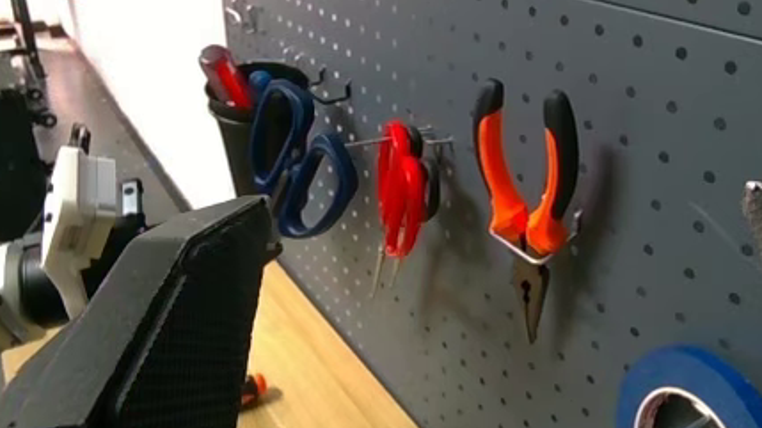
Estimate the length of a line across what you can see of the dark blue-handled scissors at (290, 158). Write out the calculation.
True size ≈ 7.1 cm
Opposite edges: (254, 178), (335, 135)
Size in the image = √((335 - 254)² + (178 - 135)²) = 92 px
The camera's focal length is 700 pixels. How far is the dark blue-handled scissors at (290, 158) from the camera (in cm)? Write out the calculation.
Depth = focal length × true size / size in the image = 700 × 7.1 / 92 = 54.0 cm
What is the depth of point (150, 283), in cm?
7.2
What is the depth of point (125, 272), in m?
0.08
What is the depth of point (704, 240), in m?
0.29
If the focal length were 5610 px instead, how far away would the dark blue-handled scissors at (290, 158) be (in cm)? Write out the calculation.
Depth = focal length × true size / size in the image = 5610 × 7.1 / 92 = 432.9 cm
